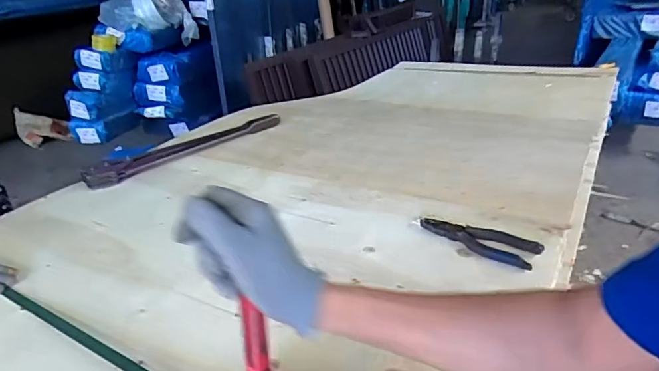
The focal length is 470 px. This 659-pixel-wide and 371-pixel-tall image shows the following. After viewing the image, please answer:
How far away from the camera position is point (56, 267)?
79.6 centimetres

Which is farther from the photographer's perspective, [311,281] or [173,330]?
[173,330]

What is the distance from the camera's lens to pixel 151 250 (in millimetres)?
826

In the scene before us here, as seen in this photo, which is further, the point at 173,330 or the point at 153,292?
the point at 153,292

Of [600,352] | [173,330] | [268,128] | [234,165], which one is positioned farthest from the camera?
[268,128]

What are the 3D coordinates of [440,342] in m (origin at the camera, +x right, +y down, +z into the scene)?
(0.088, 0.124, 0.376)

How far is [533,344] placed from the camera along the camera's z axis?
365 mm

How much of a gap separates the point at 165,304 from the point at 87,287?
15.0 cm

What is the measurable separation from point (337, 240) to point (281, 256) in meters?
0.429

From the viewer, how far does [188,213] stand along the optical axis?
36.3 centimetres

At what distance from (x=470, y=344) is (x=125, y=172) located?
3.080 ft

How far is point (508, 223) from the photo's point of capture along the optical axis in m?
0.792

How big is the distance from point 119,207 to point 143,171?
0.163 m

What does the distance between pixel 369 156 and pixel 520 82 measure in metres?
1.407

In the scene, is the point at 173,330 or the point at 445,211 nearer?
the point at 173,330

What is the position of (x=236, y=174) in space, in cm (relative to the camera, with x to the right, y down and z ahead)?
(-21.0, -2.5, 106.8)

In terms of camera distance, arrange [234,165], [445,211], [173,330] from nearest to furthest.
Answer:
[173,330], [445,211], [234,165]

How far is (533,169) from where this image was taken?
0.973m

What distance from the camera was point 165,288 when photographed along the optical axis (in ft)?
2.389

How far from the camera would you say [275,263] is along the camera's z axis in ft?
1.195

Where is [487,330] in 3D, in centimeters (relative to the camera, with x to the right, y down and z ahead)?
(12.4, 11.4, 37.2)

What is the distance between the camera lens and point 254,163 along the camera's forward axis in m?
1.139

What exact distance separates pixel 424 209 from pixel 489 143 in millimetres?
380
